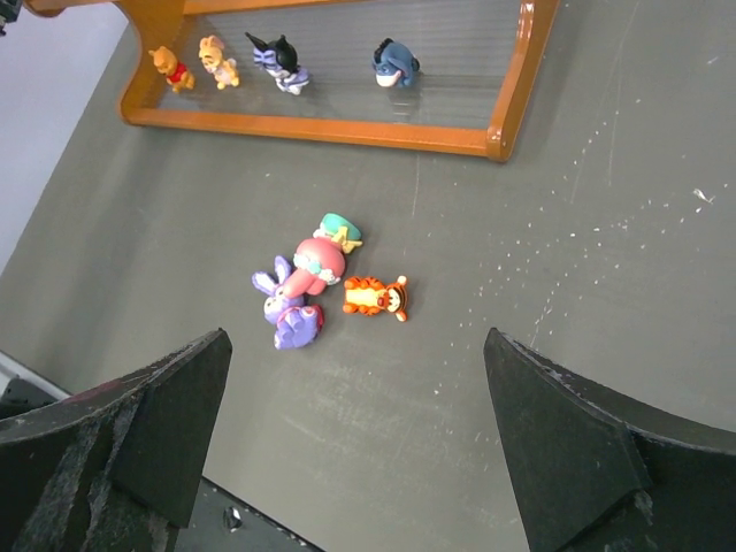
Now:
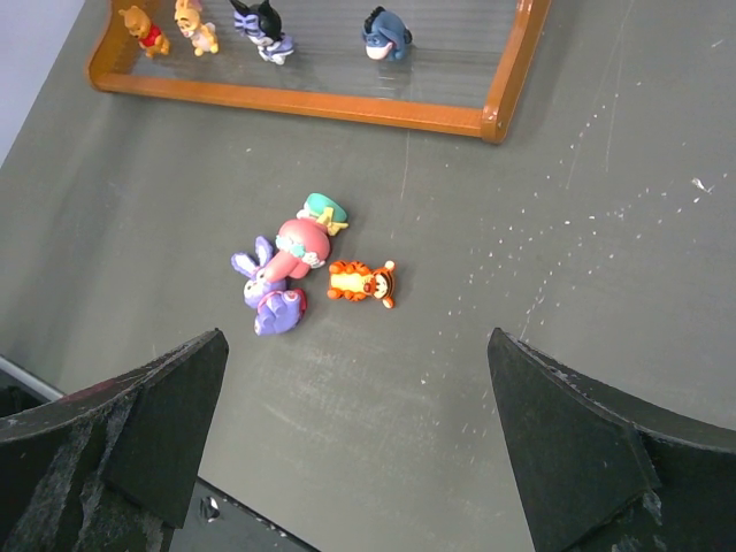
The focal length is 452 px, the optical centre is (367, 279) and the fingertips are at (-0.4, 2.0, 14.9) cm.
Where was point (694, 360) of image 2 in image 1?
[701, 366]
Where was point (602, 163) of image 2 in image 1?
[604, 177]
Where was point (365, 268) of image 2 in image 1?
[378, 283]
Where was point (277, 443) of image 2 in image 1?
[297, 454]
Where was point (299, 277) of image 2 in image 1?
[316, 294]
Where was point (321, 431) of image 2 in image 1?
[339, 442]
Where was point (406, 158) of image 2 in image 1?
[416, 178]
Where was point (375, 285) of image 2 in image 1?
[388, 299]
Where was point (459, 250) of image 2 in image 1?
[469, 264]
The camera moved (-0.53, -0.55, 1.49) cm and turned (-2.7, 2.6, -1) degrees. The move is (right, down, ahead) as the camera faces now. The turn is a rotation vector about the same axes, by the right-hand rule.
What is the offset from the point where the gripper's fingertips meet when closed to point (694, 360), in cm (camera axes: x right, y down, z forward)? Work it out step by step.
Same point in image 1: (701, 366)
Lens distortion: small
Without the rotation = (701, 366) rotated by (2.7, -2.6, 1) degrees = (667, 347)
Shift in x = 667 - 694 = -27 px
Pixels from centre = 667 - 367 = 300 px
Depth = (focal length * move right - pixels from centre * move ahead) / shift = (452 * (-0.53) - 300 * 1.49) / (-27) = (-239.56 - 447) / (-27) = -686.56 / (-27) = 25.4 cm
Right of the camera ~ 18.6 cm
Down from the camera ~ 4.6 cm
From the fingertips = (right, down, depth) - fingertips = (18.6, 4.6, 25.4) - (-0.4, 2.0, 14.9) = (19.0, 2.6, 10.5) cm
Between the fingers? no
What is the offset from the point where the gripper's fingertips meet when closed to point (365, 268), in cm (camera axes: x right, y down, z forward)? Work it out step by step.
Same point in image 1: (378, 283)
Lens distortion: small
Without the rotation = (378, 283) rotated by (2.7, -2.6, 1) degrees = (358, 262)
Shift in x = 358 - 365 = -7 px, too small to triangulate
Depth by eye ~ 33.4 cm
Right of the camera = (x - centre x) * depth / focal length = (365 - 367) * 33.4 / 452 = -0.1 cm
Down from the camera = (y - centre y) * depth / focal length = (268 - 279) * 33.4 / 452 = -0.8 cm
From the fingertips = (right, down, depth) - fingertips = (-0.1, -0.8, 33.4) - (-0.4, 2.0, 14.9) = (0.3, -2.8, 18.5) cm
Between the fingers? no
